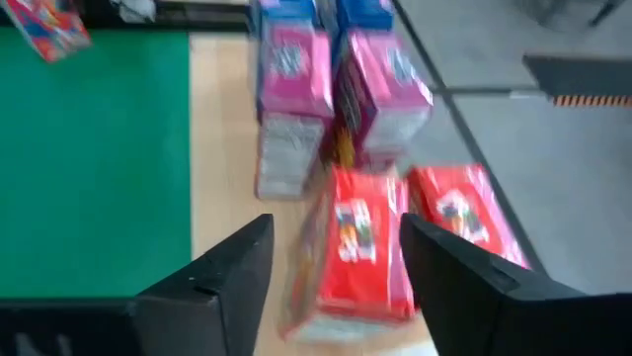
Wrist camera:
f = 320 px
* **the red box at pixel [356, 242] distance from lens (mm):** 148
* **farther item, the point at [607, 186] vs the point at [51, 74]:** point at [607, 186]
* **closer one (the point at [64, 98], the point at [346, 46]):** point at [346, 46]
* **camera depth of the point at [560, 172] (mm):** 1704
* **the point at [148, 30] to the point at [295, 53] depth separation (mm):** 369
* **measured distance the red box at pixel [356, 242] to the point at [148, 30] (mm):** 606
